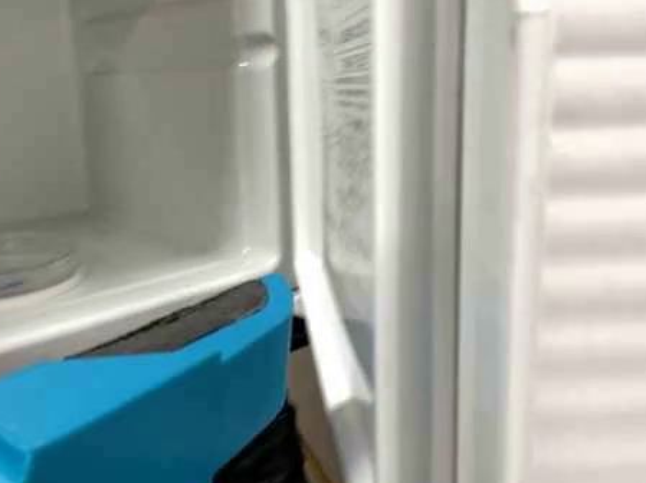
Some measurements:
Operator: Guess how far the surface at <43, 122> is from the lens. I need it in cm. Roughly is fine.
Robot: 52 centimetres
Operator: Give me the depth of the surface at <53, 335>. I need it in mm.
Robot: 307 millimetres
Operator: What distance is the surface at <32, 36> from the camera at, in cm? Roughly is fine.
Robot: 50 centimetres
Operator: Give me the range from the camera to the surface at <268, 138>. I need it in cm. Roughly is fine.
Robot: 38 centimetres
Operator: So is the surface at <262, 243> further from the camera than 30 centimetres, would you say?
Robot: yes
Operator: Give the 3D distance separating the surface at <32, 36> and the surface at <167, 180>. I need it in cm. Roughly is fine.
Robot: 17 centimetres
